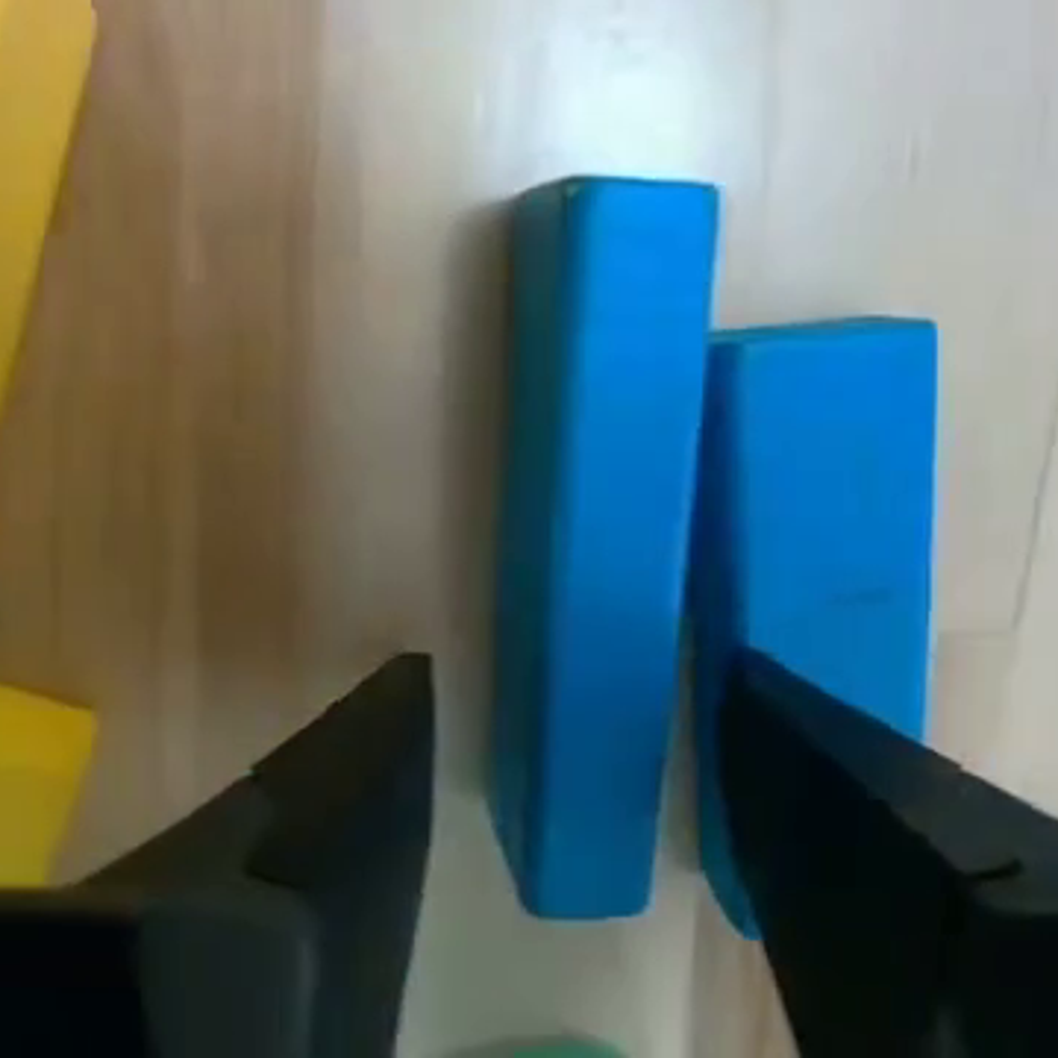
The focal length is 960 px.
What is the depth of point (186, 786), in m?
0.12
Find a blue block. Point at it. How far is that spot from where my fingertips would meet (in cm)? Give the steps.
Where the fingertips would meet: at (574, 700), depth ~ 10.9 cm
Blue block: at (615, 236), depth ~ 8.6 cm
Forward = object depth - fingertip depth = 8.6 - 10.9 = -2.3 cm
Right of the fingertips ~ 0.2 cm
Down from the fingertips ~ -4.6 cm
Distance = sqrt(forward**2 + right**2 + down**2) = sqrt((-2.3)**2 + 0.2**2 + (-4.6)**2) = 5.1 cm
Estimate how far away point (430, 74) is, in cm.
9.9
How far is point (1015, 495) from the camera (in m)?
0.12
